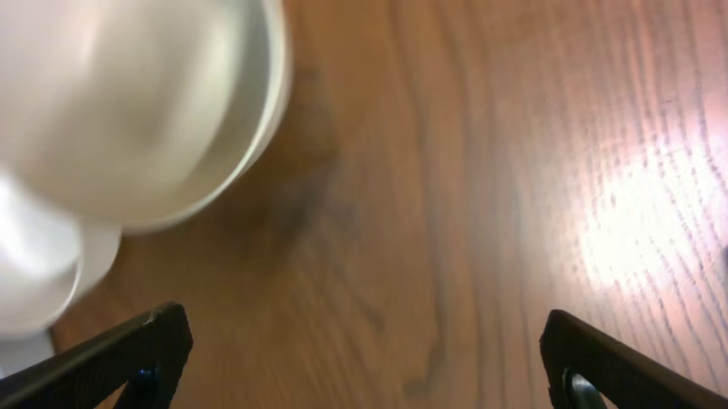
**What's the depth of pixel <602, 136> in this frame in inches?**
8.1 inches.

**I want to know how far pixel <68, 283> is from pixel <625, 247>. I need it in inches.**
14.4 inches.

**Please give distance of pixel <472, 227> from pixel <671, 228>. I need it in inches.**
4.4 inches.

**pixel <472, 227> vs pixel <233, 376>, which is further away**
Pixel <233, 376>.

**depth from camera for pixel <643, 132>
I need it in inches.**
8.0 inches.

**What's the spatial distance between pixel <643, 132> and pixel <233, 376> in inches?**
11.9 inches.

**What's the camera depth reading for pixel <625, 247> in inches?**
8.4 inches.

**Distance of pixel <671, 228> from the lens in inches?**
8.2 inches.

